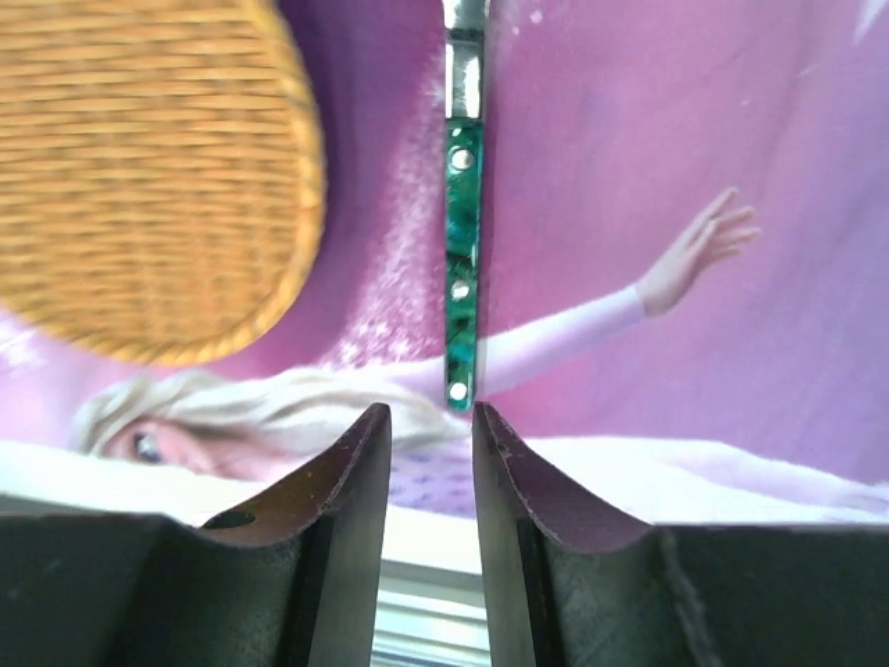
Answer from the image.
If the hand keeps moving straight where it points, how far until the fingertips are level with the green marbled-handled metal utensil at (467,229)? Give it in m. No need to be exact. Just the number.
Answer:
0.06
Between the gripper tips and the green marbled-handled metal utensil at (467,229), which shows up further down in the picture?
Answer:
the gripper tips
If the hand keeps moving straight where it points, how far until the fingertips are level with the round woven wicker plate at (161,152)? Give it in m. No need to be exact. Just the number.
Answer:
0.09
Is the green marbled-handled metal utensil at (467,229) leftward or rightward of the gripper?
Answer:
right
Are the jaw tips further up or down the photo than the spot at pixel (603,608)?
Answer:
up
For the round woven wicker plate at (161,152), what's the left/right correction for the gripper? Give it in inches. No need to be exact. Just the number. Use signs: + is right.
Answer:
-4
